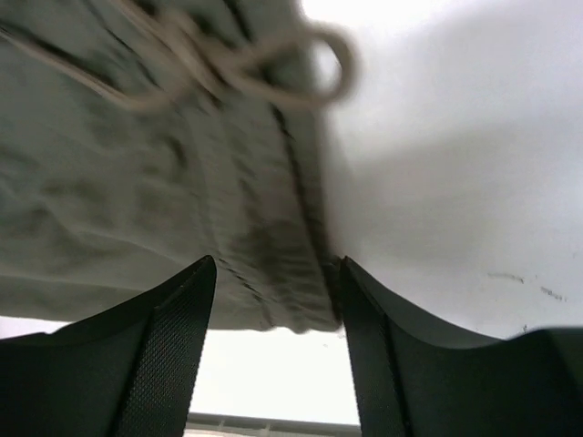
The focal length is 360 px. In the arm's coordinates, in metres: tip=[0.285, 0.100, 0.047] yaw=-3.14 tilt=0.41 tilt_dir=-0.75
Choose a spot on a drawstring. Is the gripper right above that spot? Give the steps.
Drawstring: pixel (195, 56)
Spot straight below the gripper: (294, 229)
Gap right in the picture ≈ -0.038 m
Gap up in the picture ≈ 0.074 m
Picture right, in the arm's axes = (cos(yaw), sin(yaw)) = (cos(-3.14), sin(-3.14)) = (-1.000, -0.002)
Picture up, in the arm's axes = (-sin(yaw), cos(yaw)) = (0.002, -1.000)
Move = gap right · picture right + gap up · picture up = -0.038 · (-1.000, -0.002) + 0.074 · (0.002, -1.000) = (0.038, -0.074) m
Target = tip + move = (0.285, 0.100) + (0.038, -0.074) = (0.323, 0.026) m
Length of the move = √(0.038² + (-0.074)²) = 0.083 m
Lined up (within 0.02 m)? 0.083 ≥ 0.02, so no
